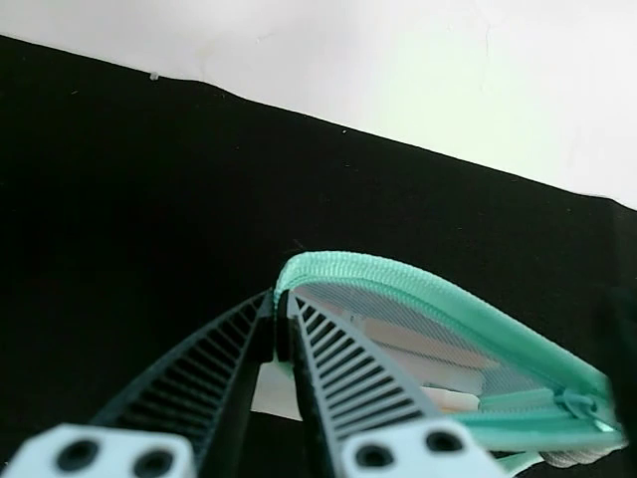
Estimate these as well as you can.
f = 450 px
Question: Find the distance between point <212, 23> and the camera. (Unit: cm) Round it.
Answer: Around 29 cm

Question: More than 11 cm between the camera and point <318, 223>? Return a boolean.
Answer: True

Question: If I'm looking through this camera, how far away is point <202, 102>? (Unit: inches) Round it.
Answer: Around 11 in

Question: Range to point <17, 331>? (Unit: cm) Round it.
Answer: Around 23 cm

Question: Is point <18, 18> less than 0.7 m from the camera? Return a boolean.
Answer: True

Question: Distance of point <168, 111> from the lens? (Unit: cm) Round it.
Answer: Around 27 cm

